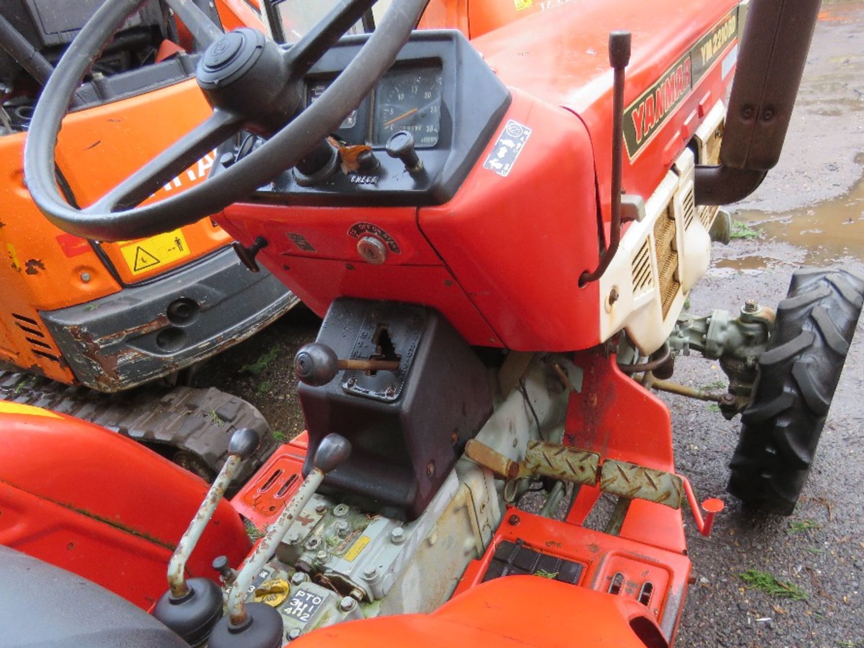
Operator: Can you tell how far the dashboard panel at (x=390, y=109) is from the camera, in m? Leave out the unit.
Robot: 1.020
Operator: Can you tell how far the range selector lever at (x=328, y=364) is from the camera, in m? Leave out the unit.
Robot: 1.039
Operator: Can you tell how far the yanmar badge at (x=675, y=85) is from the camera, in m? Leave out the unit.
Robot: 1.432
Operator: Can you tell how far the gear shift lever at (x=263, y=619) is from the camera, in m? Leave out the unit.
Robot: 0.901
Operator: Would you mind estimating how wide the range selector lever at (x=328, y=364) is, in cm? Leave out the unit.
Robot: 3.4
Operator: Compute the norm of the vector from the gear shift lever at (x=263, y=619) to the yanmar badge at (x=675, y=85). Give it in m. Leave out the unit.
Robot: 0.996
